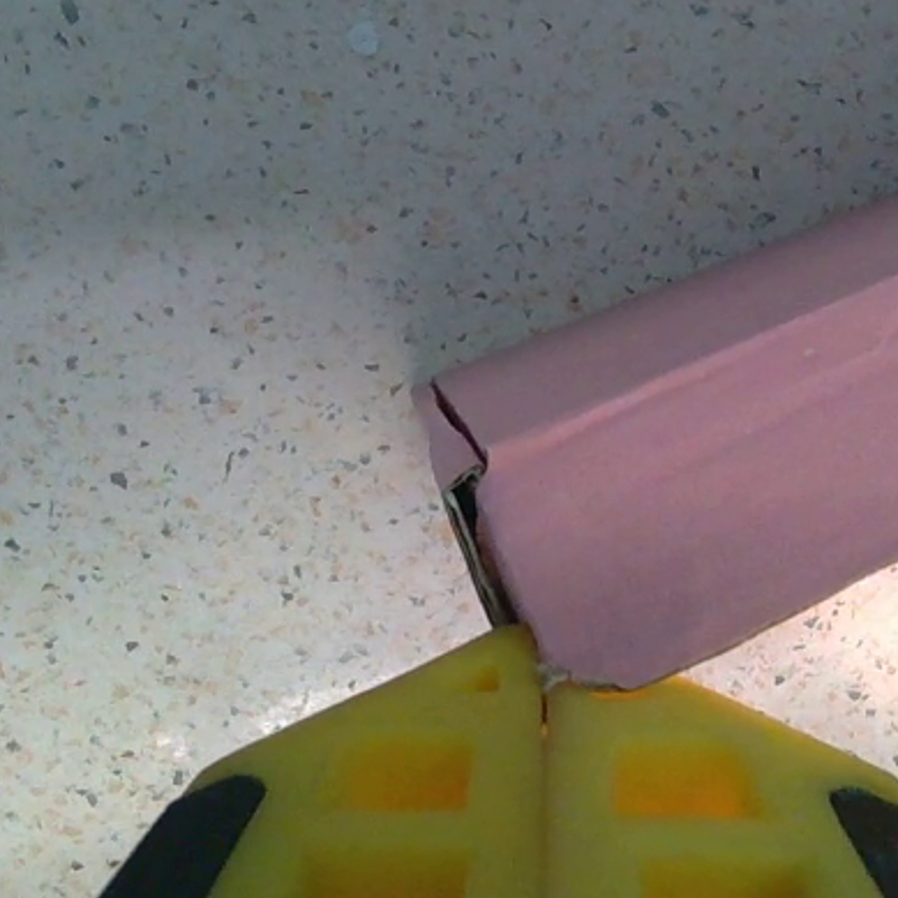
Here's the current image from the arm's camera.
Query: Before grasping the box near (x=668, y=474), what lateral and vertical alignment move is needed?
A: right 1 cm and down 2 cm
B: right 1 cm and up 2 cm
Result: B
